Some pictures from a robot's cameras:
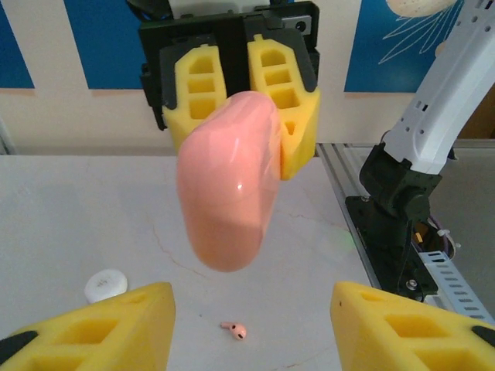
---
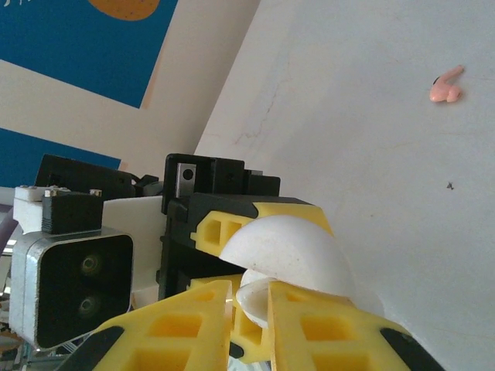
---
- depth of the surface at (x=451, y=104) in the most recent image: 25 centimeters
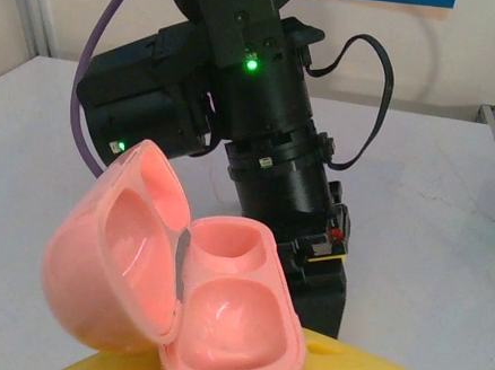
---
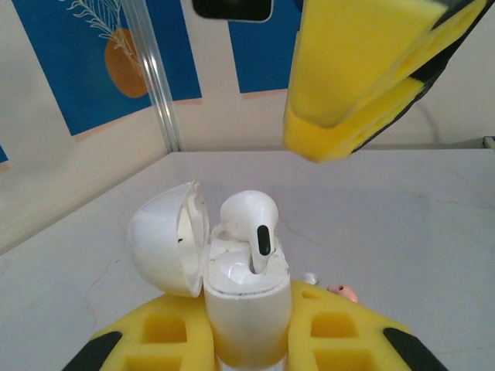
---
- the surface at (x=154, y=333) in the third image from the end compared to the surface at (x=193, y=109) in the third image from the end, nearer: The surface at (x=154, y=333) in the third image from the end
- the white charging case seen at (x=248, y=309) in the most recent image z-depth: 6 centimeters
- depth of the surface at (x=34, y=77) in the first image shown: 62 centimeters
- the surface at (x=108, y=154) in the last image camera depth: 69 centimeters
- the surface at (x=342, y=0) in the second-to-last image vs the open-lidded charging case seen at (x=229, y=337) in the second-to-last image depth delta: 56 centimeters
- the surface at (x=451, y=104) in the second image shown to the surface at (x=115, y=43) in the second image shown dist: 57 centimeters
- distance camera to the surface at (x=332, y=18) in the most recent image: 8 centimeters
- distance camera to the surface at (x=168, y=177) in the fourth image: 67 centimeters
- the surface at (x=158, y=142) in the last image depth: 84 centimeters
